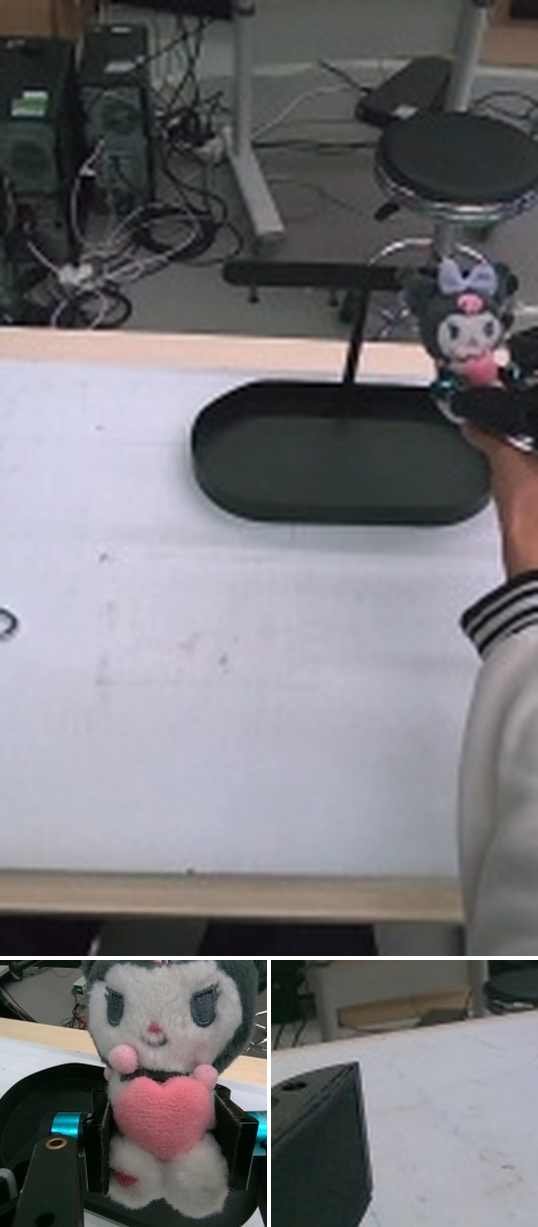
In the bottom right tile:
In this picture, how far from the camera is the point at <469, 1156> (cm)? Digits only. 27.0
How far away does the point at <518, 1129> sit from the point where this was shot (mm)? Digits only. 288
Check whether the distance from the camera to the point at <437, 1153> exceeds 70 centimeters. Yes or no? No.
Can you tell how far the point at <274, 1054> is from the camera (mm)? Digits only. 428
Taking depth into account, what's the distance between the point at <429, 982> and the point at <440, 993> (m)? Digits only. 0.456
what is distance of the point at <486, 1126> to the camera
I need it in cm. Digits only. 29.6
